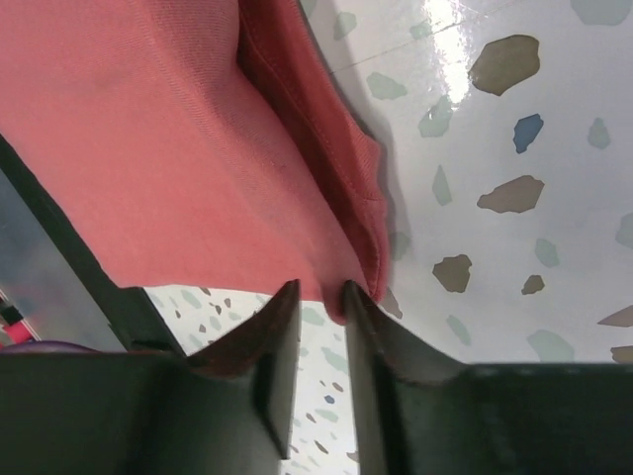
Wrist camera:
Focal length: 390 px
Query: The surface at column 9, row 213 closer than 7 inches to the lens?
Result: no
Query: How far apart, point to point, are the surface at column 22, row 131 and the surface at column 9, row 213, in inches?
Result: 10.2 inches
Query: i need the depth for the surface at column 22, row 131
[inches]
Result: 8.4 inches
